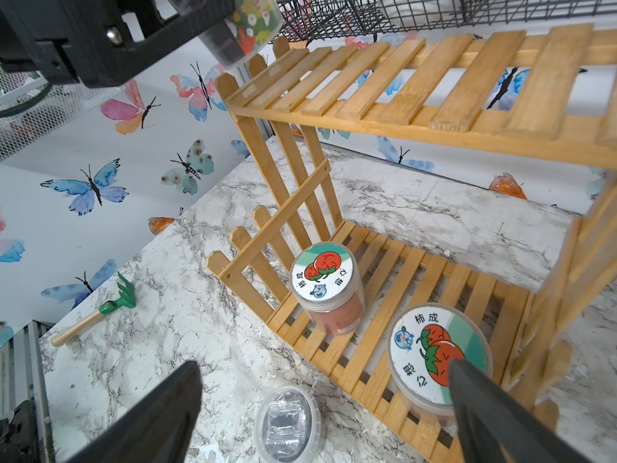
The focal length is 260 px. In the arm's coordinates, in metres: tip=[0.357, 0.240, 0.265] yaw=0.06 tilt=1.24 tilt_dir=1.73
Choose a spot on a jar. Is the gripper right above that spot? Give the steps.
Jar: at (325, 283)
Spot straight below the gripper: (382, 454)
Offset right in the image ≈ -0.033 m
Offset up in the image ≈ 0.133 m
Image right, in the arm's axes = (cos(yaw), sin(yaw)) = (cos(0.06), sin(0.06)) = (0.998, 0.060)
Image up, in the arm's axes = (-sin(yaw), cos(yaw)) = (-0.060, 0.998)
Move = offset right × image right + offset up × image up = -0.033 × (0.998, 0.060) + 0.133 × (-0.060, 0.998) = (-0.041, 0.131) m
Target = tip + move = (0.357, 0.240) + (-0.041, 0.131) = (0.316, 0.371) m
Length of the move = √((-0.041)² + 0.131²) = 0.137 m
Lined up (within 0.02 m)? 0.137 ≥ 0.02, so no
